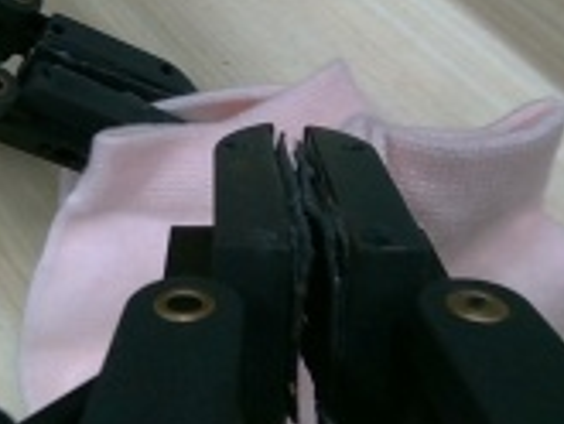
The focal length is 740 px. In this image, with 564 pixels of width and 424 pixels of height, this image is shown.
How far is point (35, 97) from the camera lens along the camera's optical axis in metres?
0.146

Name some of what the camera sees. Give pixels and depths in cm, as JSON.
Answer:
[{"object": "pink cloth", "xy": [473, 196], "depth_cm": 13.9}]

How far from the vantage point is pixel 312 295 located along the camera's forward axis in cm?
8.3

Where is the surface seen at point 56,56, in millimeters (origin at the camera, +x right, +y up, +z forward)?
(-49, 33, 154)

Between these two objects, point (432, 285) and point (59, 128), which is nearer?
point (432, 285)

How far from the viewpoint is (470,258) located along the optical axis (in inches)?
6.14

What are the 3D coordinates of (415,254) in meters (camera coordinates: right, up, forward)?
(0.013, -0.004, 0.074)

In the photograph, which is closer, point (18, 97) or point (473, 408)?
point (473, 408)

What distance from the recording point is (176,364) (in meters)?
0.061

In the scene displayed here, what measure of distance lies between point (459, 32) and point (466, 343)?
0.147 meters

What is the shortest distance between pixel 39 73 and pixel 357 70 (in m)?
0.085

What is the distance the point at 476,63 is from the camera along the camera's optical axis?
0.194 meters

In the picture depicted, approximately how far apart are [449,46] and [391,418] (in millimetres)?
137

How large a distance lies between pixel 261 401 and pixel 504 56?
0.142 meters

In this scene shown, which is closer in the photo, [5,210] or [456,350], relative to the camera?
[456,350]

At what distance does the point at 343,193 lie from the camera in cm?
8.3

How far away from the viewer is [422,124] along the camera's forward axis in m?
0.189

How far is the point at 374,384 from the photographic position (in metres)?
0.078
